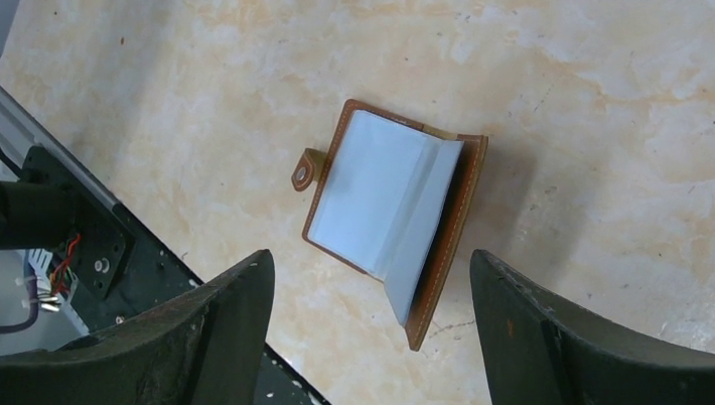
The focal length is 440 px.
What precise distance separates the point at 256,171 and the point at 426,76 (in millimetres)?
150

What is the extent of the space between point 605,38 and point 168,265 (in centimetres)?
36.6

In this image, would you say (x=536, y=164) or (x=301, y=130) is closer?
(x=536, y=164)

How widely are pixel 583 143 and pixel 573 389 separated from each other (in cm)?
19.1

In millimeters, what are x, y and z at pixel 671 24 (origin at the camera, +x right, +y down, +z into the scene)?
(160, -91, 210)

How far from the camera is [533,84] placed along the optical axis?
0.795ft

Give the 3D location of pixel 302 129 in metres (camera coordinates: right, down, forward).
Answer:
(-0.040, -0.054, 0.322)

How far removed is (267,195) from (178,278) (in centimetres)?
11.6

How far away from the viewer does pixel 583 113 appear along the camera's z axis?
0.23 metres

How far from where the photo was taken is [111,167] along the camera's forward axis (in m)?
0.43

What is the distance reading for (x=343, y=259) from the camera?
0.953ft

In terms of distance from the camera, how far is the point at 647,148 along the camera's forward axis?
213 millimetres

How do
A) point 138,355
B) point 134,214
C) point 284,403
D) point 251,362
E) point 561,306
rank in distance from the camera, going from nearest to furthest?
point 138,355
point 561,306
point 251,362
point 284,403
point 134,214

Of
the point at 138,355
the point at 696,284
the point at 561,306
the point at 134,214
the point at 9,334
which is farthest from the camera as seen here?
the point at 9,334

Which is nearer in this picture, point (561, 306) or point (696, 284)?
point (561, 306)

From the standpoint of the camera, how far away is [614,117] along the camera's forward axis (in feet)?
0.72

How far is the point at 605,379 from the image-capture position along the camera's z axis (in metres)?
0.06

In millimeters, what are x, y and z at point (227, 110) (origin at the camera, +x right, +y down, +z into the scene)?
(-106, -75, 360)

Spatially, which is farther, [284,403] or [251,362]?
[284,403]

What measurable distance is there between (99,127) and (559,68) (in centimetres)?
42.7

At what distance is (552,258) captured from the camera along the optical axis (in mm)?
234

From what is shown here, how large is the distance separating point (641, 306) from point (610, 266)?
2.4cm

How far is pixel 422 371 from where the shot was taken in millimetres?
268
